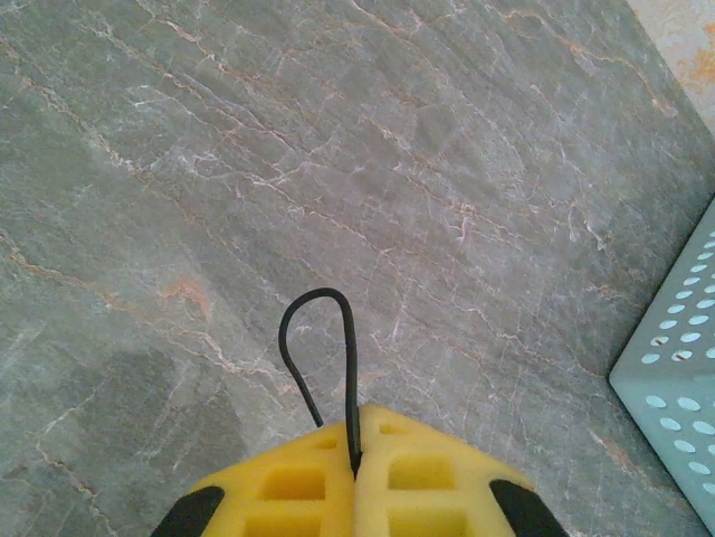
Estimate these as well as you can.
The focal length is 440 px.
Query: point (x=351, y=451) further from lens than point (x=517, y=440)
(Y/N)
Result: N.
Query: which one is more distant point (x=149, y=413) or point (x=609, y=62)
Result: Point (x=609, y=62).
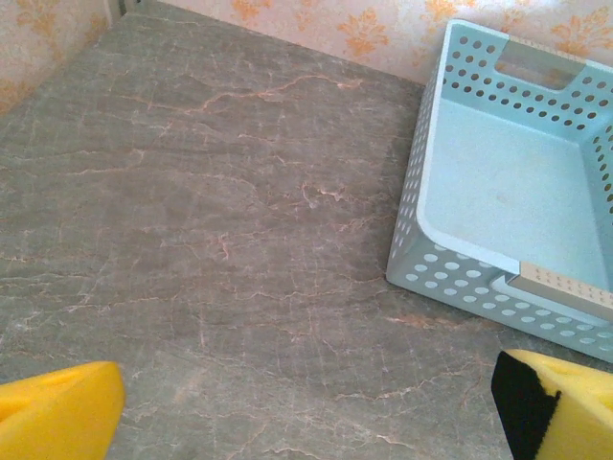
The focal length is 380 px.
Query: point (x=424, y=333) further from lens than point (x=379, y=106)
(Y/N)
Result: N.
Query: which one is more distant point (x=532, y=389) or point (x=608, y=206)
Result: Point (x=608, y=206).
